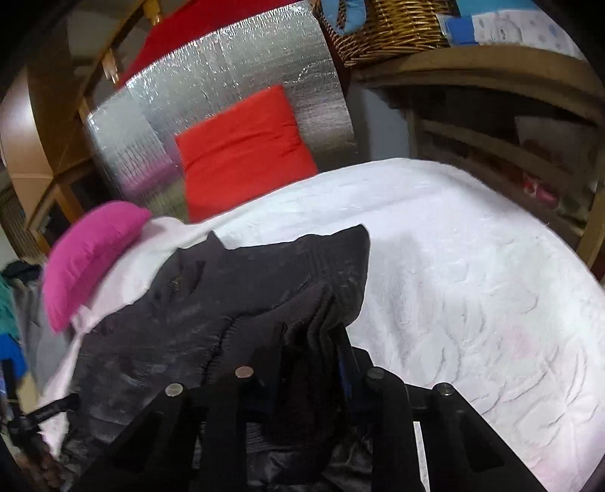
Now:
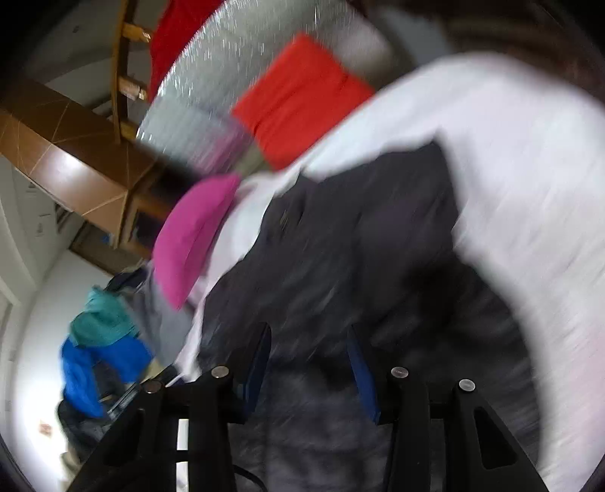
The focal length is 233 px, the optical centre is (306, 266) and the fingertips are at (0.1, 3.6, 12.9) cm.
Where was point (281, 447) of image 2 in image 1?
out of view
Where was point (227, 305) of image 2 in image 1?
[103, 349]
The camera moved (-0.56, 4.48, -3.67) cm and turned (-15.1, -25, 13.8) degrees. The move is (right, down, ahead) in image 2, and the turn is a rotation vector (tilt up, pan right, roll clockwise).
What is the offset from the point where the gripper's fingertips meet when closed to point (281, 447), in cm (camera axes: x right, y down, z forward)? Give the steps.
Same point in image 1: out of view, so can't triangulate
Depth by eye ~ 17.8 cm
Right of the camera ~ -2.5 cm
Down from the camera ~ 18.0 cm
From the fingertips = (right, down, depth) - fingertips = (-2.5, 18.0, 17.8) - (0.1, 3.6, 12.9) = (-2.6, 14.4, 4.9) cm
Between the fingers? no
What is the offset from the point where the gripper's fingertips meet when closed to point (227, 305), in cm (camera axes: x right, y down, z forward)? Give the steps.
Same point in image 1: (103, 349)
Lens distortion: too large to triangulate
Depth by eye ~ 34.6 cm
Right of the camera ~ -12.5 cm
Down from the camera ~ 6.1 cm
From the fingertips = (right, down, depth) - fingertips = (-12.5, 6.1, 34.6) - (0.1, 3.6, 12.9) = (-12.6, 2.5, 21.7) cm
Between the fingers? no
